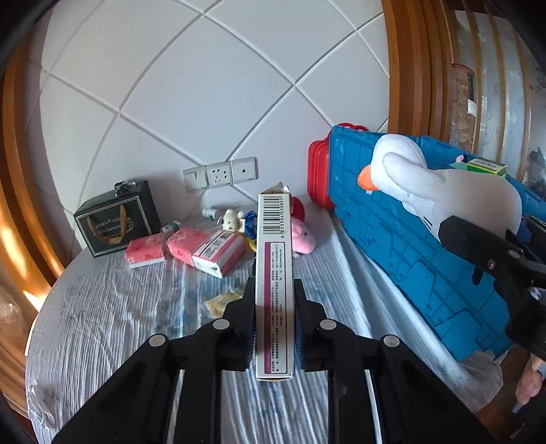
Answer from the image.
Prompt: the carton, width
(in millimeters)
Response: 19mm

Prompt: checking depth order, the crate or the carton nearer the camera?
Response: the carton

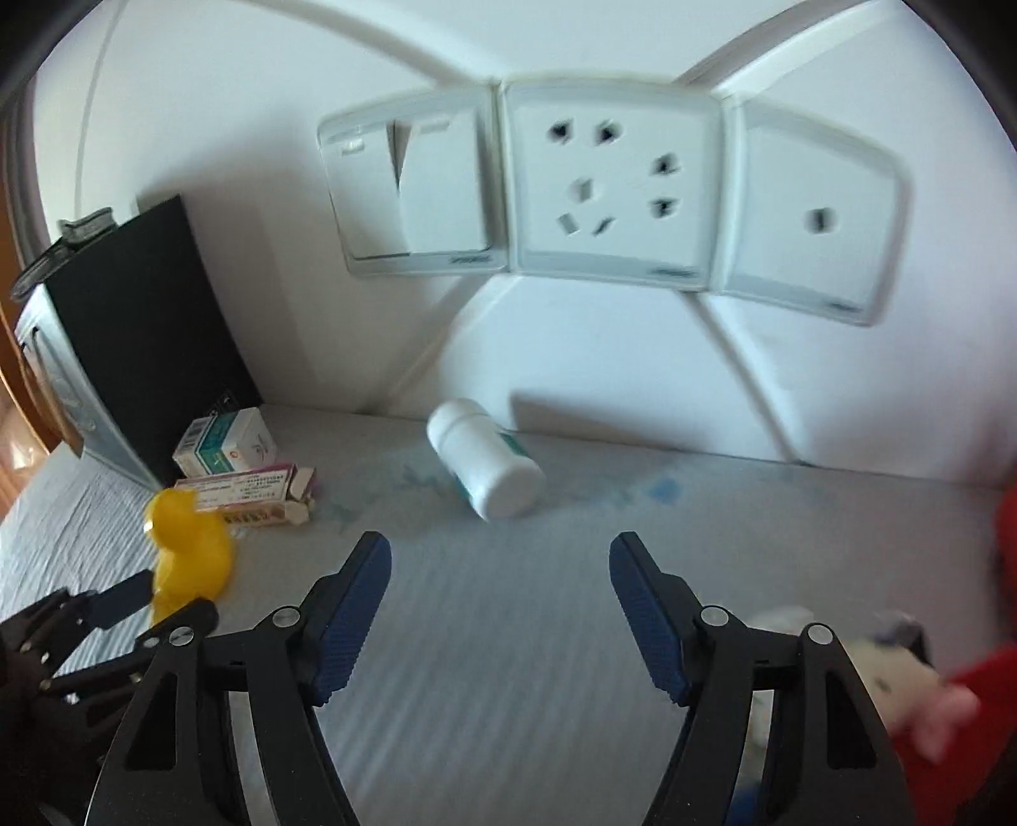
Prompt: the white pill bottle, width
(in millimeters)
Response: 27mm

